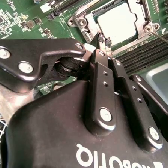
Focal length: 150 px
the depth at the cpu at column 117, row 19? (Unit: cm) 17 centimeters
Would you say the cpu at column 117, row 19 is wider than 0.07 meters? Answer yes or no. no
